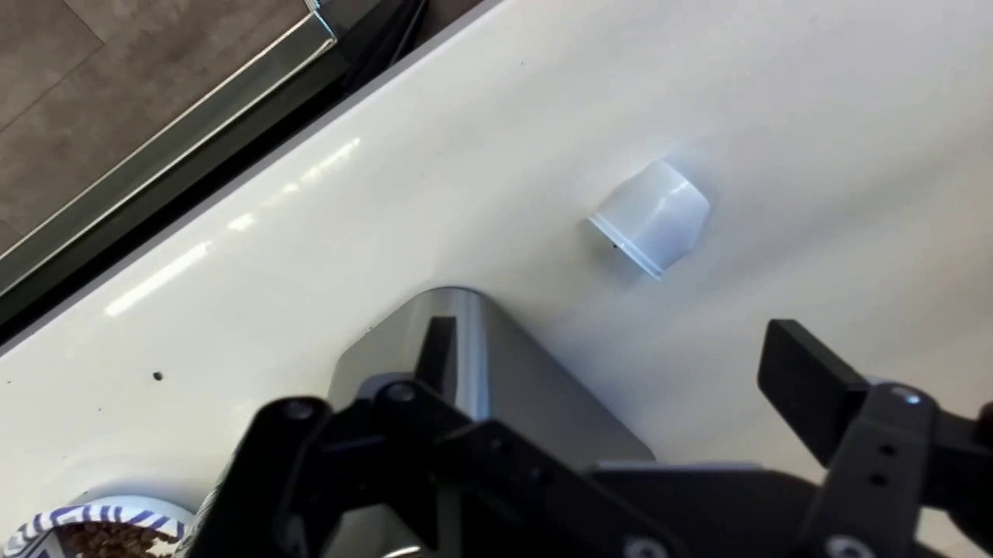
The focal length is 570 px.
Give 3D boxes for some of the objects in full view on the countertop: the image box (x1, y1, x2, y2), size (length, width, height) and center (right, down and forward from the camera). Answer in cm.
1. white plastic cup: [589, 160, 710, 279]; [5.3, 3.5, 4.4]; [8.1, -3.3, 29.6] cm

